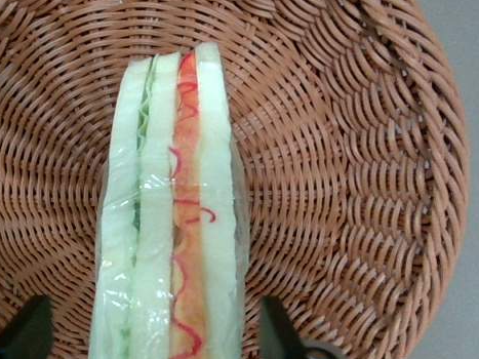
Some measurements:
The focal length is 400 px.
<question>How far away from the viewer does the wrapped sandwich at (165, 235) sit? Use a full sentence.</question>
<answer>The z-distance from the camera to the wrapped sandwich at (165, 235) is 5.4 inches.</answer>
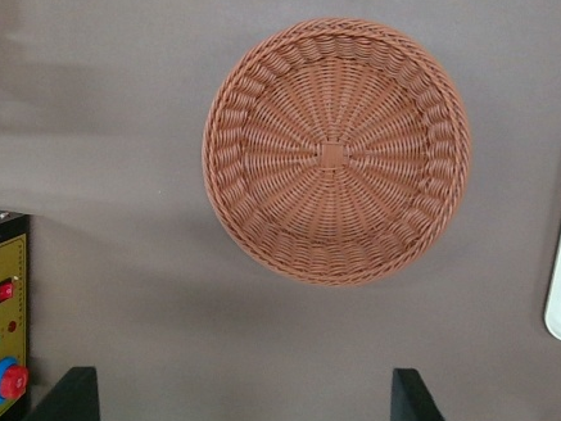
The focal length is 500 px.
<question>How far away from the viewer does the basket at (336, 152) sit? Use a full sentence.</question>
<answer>The z-distance from the camera to the basket at (336, 152) is 23.0 inches.</answer>
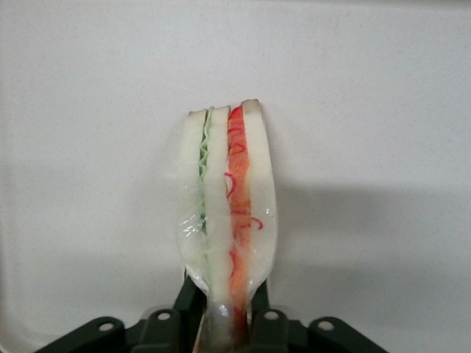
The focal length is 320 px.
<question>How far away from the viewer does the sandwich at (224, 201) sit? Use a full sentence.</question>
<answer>The z-distance from the camera to the sandwich at (224, 201) is 5.5 inches.</answer>
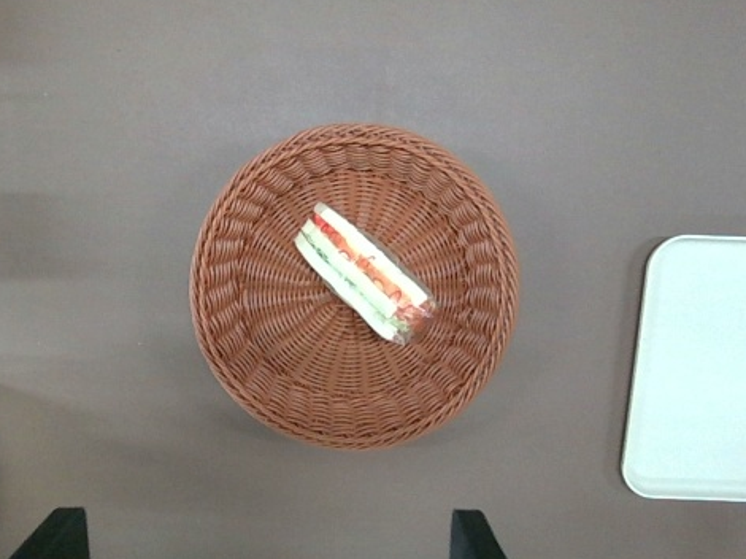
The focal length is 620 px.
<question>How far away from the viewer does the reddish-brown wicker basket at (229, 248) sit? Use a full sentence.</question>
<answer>The z-distance from the camera to the reddish-brown wicker basket is 22.5 inches.</answer>
